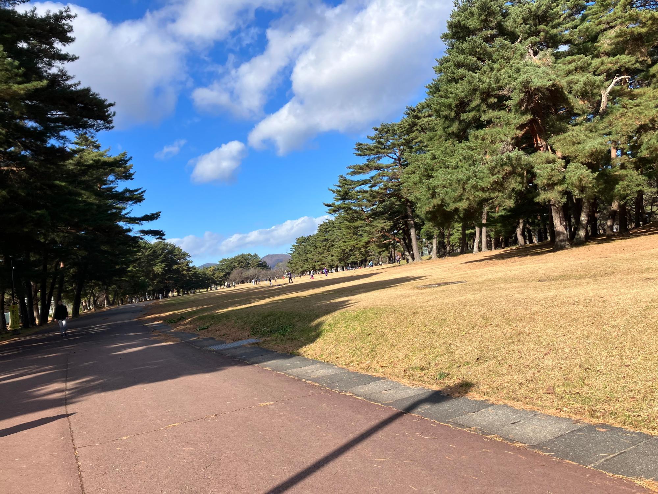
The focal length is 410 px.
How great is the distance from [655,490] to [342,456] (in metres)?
2.58

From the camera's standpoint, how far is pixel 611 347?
5.95 m

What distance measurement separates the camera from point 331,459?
399cm

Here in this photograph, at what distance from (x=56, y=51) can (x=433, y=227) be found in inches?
1348

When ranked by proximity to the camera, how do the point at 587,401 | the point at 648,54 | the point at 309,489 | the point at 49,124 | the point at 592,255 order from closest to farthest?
the point at 309,489 < the point at 587,401 < the point at 49,124 < the point at 592,255 < the point at 648,54

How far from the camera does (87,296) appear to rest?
72875 millimetres

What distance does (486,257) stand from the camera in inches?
1222

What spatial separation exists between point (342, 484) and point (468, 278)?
16.0 m

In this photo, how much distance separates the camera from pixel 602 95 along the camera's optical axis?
23500 mm

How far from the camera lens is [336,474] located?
368 cm

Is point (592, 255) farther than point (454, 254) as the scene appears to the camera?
No

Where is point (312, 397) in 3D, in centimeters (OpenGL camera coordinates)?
(-25, -229, -615)

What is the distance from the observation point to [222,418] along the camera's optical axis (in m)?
5.38

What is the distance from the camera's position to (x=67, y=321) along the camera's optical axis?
34.7 m

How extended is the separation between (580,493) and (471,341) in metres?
4.38

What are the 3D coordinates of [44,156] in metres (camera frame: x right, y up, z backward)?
(-11.54, 3.65, -16.45)

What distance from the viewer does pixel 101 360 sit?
35.7ft

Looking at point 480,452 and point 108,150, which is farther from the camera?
point 108,150

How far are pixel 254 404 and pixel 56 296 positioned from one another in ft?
163

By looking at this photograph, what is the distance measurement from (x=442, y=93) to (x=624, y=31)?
404 inches

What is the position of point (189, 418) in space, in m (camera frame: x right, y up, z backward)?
(-1.87, -2.31, -5.45)

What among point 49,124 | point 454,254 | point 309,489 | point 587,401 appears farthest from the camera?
point 454,254

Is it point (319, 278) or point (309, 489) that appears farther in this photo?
point (319, 278)
